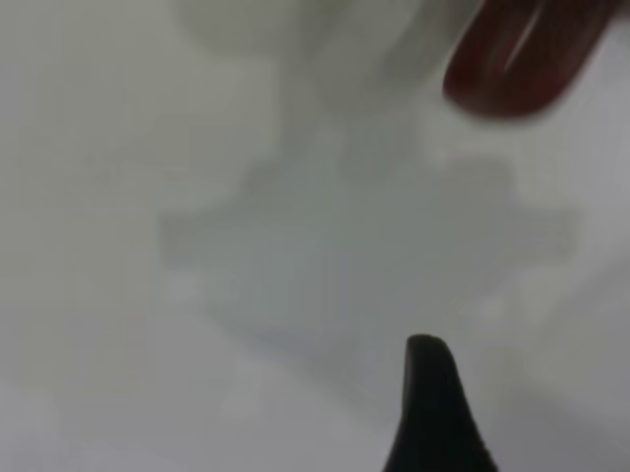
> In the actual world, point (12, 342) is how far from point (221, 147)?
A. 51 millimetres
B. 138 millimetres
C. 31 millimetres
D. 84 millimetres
B.
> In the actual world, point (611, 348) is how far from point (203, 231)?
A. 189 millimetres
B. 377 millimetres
A.
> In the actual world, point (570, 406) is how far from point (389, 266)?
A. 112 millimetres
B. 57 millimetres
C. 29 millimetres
A.
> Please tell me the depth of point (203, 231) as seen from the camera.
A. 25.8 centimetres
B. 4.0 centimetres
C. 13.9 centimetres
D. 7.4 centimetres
A.
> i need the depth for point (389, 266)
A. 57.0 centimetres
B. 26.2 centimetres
B.
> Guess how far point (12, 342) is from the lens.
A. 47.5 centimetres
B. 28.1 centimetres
B.
